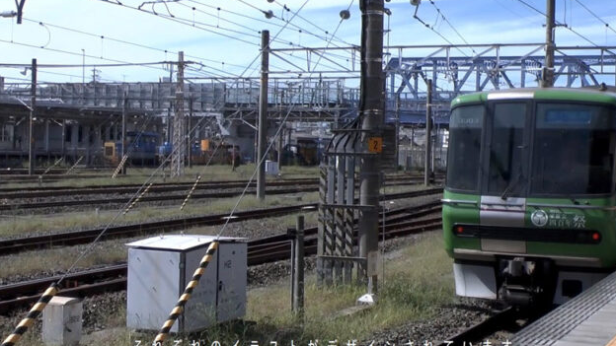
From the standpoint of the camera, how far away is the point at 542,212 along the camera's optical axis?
35.7ft

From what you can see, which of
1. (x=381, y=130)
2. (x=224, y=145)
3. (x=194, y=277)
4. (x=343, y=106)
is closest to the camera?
(x=194, y=277)

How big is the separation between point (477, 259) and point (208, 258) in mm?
4051

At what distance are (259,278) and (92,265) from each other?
3392 mm

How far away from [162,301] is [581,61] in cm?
4480

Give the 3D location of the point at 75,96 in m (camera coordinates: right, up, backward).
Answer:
(-13.83, 4.59, -53.05)

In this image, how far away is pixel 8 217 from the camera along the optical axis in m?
24.5

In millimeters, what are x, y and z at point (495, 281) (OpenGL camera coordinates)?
(2432, -1410, -11578)

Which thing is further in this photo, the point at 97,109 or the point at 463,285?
the point at 97,109

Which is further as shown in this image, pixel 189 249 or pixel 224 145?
pixel 224 145

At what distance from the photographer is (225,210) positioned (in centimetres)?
2664

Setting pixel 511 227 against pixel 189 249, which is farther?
pixel 511 227

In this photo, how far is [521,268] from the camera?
1124 centimetres

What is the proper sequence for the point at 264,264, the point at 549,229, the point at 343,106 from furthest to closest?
the point at 343,106
the point at 264,264
the point at 549,229

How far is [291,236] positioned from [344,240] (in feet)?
6.36

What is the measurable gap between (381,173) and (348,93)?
46.9 m

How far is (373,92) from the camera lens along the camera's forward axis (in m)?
12.8

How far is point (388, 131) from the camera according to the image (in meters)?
13.3

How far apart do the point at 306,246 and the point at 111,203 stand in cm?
1261

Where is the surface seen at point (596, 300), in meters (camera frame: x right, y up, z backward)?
(3.05, -1.34, -9.40)

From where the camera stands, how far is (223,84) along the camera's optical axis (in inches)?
2347

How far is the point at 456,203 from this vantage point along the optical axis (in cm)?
1144

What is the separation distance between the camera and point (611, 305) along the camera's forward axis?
9.11 m
